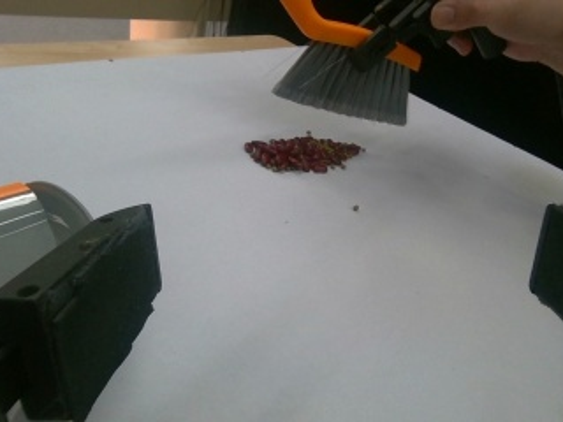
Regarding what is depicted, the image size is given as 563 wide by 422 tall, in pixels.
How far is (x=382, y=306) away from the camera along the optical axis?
0.239m

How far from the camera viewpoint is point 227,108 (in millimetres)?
403

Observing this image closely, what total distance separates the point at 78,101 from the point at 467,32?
1.160 ft

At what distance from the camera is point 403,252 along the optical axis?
288 mm

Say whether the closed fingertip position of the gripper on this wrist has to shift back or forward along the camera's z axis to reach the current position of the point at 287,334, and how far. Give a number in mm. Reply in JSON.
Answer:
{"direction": "forward", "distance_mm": 97}

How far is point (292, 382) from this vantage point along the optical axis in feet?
0.613

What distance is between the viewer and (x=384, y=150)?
1.376ft

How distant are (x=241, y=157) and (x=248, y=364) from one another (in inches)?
7.55

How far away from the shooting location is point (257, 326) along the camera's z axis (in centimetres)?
20.8

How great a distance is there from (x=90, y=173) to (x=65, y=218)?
6.1 cm

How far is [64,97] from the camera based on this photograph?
339mm

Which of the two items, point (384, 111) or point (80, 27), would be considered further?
point (80, 27)

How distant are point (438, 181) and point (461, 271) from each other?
0.444 ft

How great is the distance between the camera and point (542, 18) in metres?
0.287

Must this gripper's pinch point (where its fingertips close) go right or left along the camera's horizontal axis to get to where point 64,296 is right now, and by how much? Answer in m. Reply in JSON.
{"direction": "left", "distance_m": 0.050}

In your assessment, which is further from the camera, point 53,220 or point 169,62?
point 169,62

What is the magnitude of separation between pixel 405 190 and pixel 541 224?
154 millimetres

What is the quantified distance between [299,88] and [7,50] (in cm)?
31.4

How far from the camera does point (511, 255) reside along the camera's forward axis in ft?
1.046

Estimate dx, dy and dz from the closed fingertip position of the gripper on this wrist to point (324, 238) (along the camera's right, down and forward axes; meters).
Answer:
(0.015, 0.018, 0.167)

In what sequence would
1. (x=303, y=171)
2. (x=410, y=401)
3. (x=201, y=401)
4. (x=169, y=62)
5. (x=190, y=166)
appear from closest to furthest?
(x=201, y=401) → (x=410, y=401) → (x=190, y=166) → (x=303, y=171) → (x=169, y=62)

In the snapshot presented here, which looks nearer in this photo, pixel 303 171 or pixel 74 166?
pixel 74 166

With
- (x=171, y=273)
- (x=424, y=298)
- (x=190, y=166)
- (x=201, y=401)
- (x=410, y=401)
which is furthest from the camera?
(x=190, y=166)

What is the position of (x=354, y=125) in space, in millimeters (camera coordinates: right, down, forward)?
(87, -102, 451)

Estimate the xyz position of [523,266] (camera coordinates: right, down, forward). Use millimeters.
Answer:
(205, 47, 310)

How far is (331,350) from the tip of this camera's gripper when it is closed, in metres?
0.121

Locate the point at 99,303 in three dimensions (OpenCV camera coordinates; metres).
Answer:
(-0.032, 0.016, 0.069)
